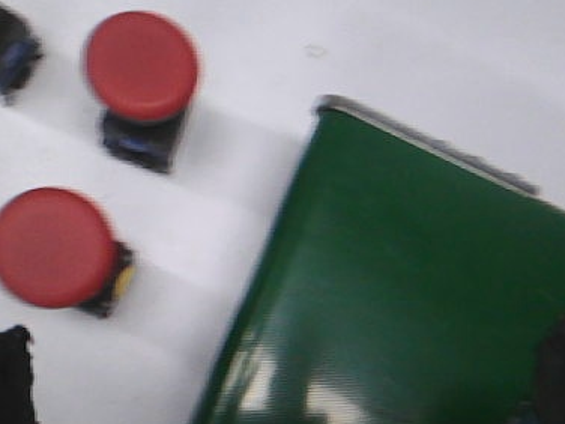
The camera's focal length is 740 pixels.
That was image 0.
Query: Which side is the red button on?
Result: left
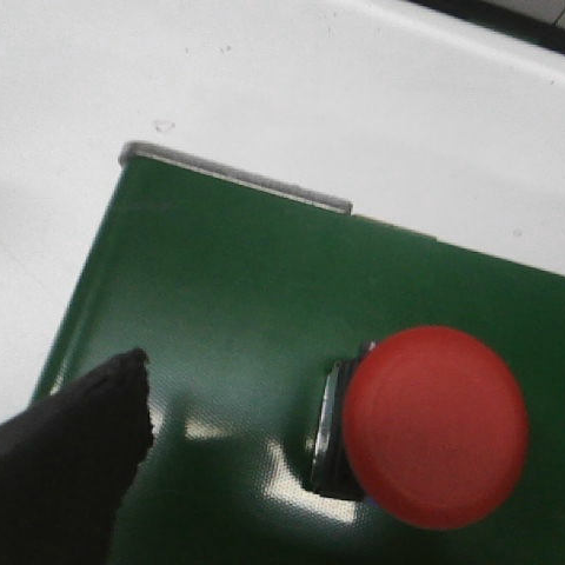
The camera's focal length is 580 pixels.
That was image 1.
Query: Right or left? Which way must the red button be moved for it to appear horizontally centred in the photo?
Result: left
